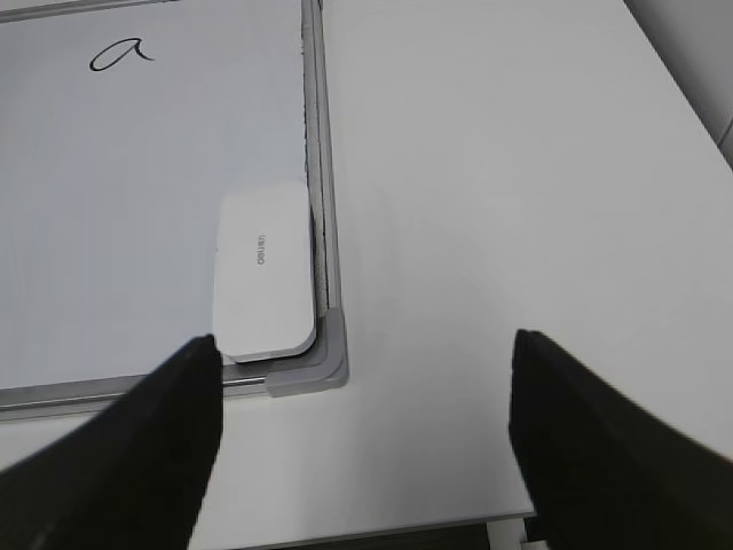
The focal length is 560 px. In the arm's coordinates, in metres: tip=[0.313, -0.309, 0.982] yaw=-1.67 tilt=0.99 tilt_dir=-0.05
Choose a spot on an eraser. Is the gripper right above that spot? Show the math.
Eraser: at (266, 275)
Where the gripper would land: (382, 515)
Gap right in the image ≈ -0.070 m
Gap up in the image ≈ 0.135 m
Image right, in the arm's axes = (cos(yaw), sin(yaw)) = (cos(-1.67), sin(-1.67)) = (-0.099, -0.995)
Image up, in the arm's axes = (-sin(yaw), cos(yaw)) = (0.995, -0.099)
Move = gap right · image right + gap up · image up = -0.070 · (-0.099, -0.995) + 0.135 · (0.995, -0.099) = (0.141, 0.056) m
Target = tip + move = (0.313, -0.309) + (0.141, 0.056) = (0.454, -0.253) m
Length of the move = √(0.141² + 0.056²) = 0.152 m
Lined up (within 0.02 m)? 0.152 ≥ 0.02, so no
